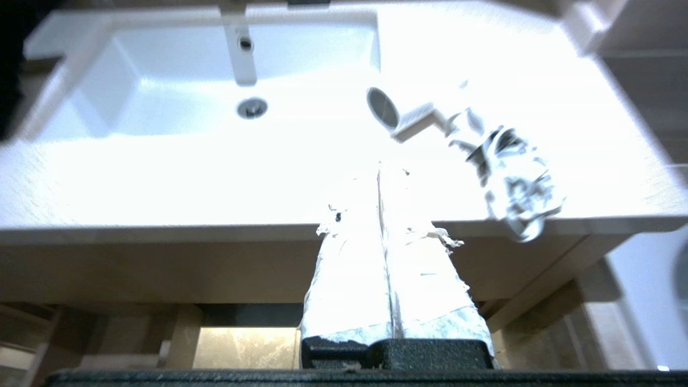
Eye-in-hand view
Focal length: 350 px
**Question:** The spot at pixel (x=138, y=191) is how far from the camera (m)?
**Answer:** Approximately 0.378 meters.

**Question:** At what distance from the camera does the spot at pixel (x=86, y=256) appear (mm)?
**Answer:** Approximately 444 millimeters.

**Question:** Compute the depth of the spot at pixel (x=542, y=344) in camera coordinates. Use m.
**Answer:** Approximately 0.680 meters.

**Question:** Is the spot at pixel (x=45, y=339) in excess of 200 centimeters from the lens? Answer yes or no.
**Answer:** No.

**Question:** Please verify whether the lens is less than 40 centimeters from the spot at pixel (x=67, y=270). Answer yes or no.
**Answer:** No.

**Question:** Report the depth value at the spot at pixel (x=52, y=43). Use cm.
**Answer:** Approximately 53.4 centimeters.

